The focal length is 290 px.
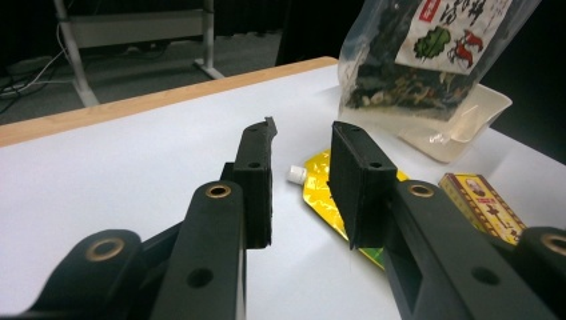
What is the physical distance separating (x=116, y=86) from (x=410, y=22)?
1.824m

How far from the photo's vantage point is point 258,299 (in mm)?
251

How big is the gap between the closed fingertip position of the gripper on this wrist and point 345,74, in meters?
0.188

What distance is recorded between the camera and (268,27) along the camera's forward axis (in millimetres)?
2744

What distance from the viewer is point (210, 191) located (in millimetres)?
75

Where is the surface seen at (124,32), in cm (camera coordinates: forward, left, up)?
(155.3, 85.5, 69.0)

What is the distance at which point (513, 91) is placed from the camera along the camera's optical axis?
1.922 feet

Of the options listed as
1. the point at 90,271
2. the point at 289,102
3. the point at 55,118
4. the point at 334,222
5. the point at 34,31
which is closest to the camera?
the point at 90,271

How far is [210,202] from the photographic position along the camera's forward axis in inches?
2.79

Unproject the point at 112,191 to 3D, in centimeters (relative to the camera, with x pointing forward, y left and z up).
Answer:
(31.1, 18.3, -3.3)

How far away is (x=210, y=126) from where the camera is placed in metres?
0.429

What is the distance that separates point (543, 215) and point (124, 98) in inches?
70.07

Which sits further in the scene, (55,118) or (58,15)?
(58,15)

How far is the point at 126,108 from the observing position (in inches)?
17.54

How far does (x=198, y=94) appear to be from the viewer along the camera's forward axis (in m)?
0.517

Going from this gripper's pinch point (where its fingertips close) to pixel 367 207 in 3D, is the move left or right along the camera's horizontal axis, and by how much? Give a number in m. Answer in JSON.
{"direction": "right", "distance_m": 0.020}

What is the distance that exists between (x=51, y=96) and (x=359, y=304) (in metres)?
1.861

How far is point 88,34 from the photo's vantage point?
1440mm

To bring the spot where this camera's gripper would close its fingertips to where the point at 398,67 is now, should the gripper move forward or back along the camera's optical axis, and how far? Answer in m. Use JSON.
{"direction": "forward", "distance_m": 0.154}

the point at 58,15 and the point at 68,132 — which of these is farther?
the point at 58,15

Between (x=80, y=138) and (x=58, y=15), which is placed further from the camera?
(x=58, y=15)

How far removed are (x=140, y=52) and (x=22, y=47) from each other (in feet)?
2.115

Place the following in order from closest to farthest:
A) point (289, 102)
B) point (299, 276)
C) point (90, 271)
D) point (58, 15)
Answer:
point (90, 271) → point (299, 276) → point (289, 102) → point (58, 15)

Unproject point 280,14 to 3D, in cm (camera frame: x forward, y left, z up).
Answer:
(273.9, 2.0, 139.0)

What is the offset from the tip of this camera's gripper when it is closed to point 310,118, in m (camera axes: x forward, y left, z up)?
(0.388, -0.042, 0.068)

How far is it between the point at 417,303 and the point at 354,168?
37mm

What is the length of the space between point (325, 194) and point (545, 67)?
0.527 meters
